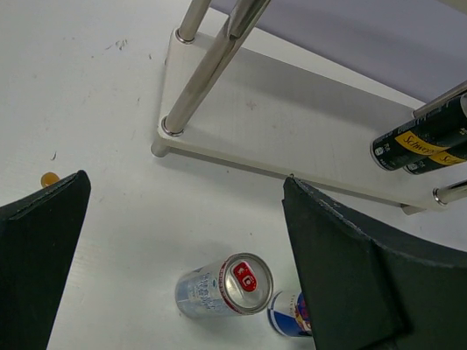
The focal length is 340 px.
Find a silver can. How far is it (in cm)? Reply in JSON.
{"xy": [222, 286], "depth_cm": 29.6}
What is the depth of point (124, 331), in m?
0.37
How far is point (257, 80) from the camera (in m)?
0.52
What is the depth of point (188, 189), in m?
0.47
